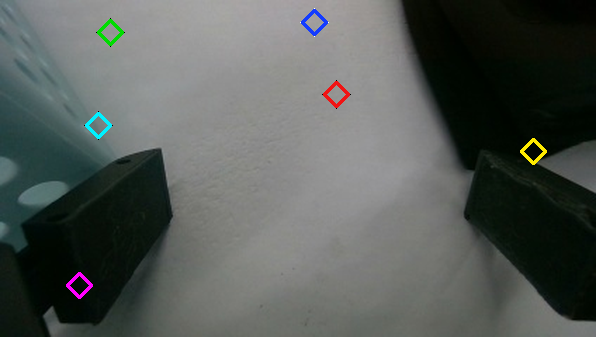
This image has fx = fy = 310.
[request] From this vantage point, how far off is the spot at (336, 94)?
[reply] I'd estimate 115 mm.
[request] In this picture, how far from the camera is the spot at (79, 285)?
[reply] Its depth is about 56 mm.
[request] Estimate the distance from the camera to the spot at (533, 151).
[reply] Maybe 93 mm.
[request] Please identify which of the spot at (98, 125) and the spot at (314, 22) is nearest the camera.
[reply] The spot at (98, 125) is closest.
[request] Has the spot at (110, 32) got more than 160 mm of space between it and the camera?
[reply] no
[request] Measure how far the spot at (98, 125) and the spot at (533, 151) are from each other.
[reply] It's about 144 mm.
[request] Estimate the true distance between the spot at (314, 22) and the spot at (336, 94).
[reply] Looks like 38 mm.
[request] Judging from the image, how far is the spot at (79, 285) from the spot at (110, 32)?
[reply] I'd say 110 mm.
